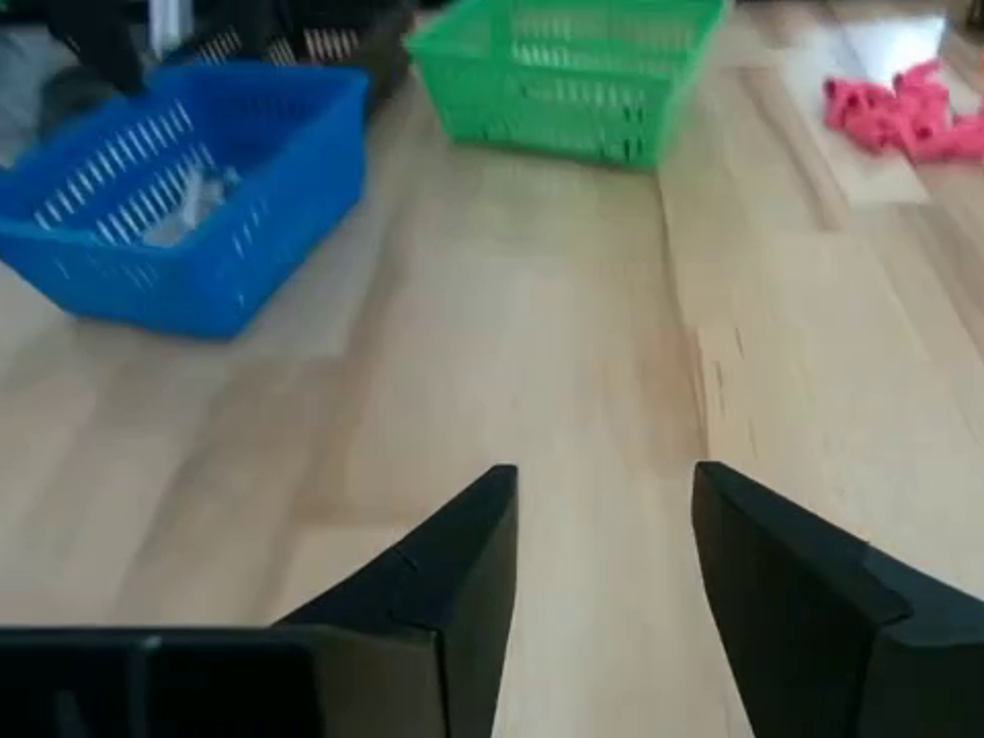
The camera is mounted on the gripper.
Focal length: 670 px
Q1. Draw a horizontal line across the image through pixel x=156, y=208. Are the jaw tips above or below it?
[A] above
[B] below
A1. [B] below

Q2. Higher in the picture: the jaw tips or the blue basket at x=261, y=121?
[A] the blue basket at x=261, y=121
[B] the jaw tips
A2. [A] the blue basket at x=261, y=121

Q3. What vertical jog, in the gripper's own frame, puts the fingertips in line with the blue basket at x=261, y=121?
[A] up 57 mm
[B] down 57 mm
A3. [A] up 57 mm

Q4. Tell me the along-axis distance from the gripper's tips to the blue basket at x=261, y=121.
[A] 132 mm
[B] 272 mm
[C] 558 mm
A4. [B] 272 mm

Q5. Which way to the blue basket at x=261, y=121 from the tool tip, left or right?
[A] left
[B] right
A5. [A] left

